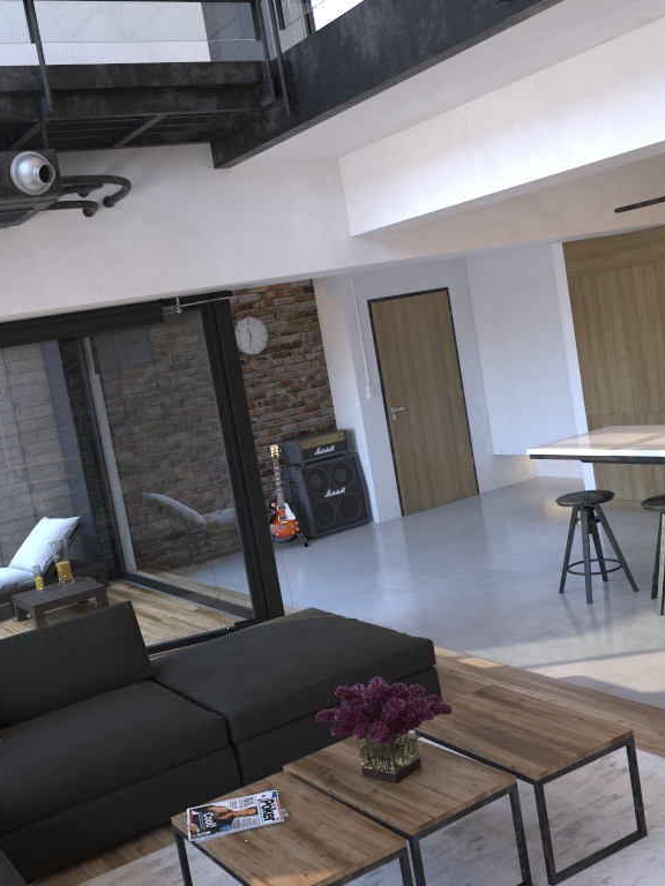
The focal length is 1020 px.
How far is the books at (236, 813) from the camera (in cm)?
303.1
